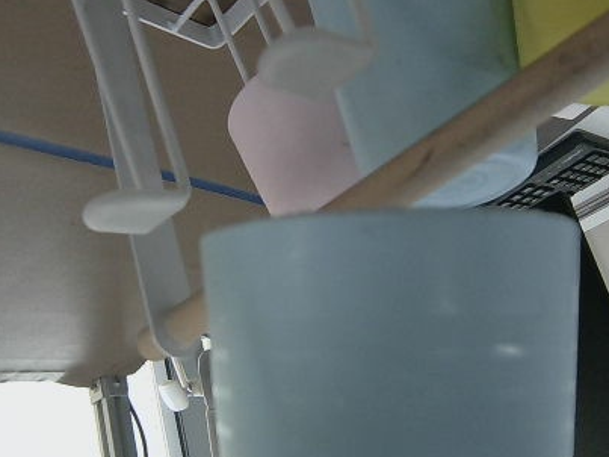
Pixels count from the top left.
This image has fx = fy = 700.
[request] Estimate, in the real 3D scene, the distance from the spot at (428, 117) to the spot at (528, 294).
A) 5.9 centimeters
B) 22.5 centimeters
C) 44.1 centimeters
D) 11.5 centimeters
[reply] D)
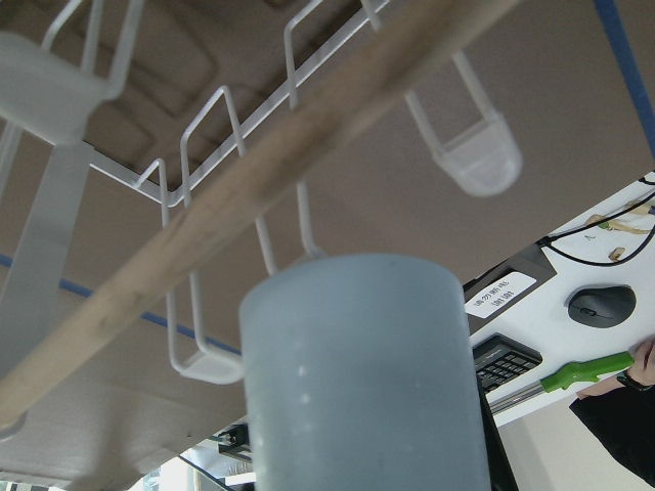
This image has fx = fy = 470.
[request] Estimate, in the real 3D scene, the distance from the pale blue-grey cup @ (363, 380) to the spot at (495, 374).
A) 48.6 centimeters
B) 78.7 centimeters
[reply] B)
